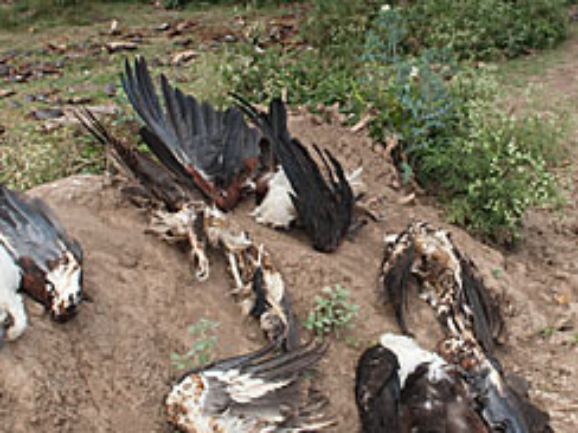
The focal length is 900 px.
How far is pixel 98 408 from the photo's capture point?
98.8 inches

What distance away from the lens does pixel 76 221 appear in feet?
10.5

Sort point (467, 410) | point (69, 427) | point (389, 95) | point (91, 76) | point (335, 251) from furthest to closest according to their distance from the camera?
point (91, 76) > point (389, 95) > point (335, 251) > point (467, 410) > point (69, 427)

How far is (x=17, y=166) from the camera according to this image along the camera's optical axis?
4.19m

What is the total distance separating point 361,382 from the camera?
2900 millimetres

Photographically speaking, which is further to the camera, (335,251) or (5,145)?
(5,145)

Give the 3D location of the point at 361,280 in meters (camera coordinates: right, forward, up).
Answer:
(0.27, 3.38, -0.24)

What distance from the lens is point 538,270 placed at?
4.20 meters

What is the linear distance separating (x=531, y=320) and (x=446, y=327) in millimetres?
619

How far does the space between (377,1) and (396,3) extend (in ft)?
0.65

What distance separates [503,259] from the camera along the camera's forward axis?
13.6 ft

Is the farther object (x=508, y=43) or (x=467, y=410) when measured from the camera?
(x=508, y=43)

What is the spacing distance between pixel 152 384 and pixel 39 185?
4.61ft

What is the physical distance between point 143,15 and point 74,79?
290 cm

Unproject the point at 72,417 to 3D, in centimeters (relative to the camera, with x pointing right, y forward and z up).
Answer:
(-56, 244, -52)

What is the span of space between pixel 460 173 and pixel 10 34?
20.1ft

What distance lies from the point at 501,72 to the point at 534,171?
129 inches

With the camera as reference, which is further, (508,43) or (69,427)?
(508,43)

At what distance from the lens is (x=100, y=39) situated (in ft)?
28.1

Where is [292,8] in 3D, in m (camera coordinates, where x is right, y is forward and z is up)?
(0.04, 9.71, 2.28)

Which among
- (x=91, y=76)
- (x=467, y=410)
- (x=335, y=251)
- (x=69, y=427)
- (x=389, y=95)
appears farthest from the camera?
(x=91, y=76)

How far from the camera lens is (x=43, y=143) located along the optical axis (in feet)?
15.8

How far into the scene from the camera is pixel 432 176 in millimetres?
4429
